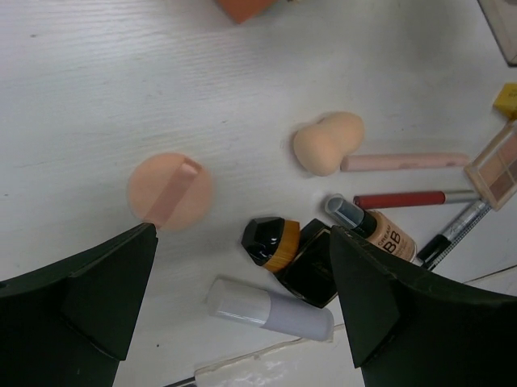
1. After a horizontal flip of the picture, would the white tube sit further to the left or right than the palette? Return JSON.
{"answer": "right"}
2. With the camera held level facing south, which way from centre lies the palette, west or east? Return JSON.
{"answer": "west"}
